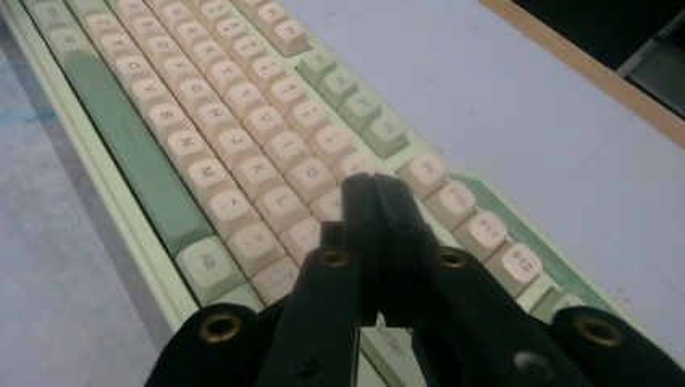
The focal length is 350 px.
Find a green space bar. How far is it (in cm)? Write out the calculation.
Pixel: (180, 221)
Edge pixels: (115, 160), (152, 137)
Apparent size = sqrt((152 - 115)^2 + (160 - 137)^2) = 44 px
True size ≈ 1.7 cm
Depth = focal length * true size / apparent size = 350 * 1.7 / 44 = 13.5 cm
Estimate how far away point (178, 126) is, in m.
0.159
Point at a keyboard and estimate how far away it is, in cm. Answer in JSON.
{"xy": [225, 121], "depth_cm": 16.4}
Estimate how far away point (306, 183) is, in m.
0.154
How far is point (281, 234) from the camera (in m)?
0.143
